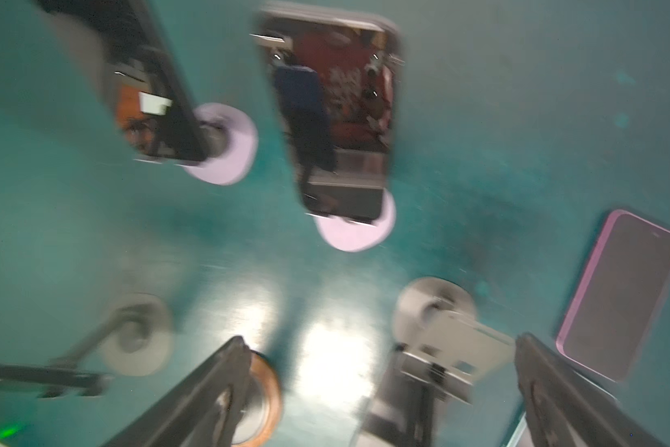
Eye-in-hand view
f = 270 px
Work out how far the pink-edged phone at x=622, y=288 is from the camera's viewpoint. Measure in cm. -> approx. 28cm
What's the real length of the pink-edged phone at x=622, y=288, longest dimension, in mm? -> approx. 153mm
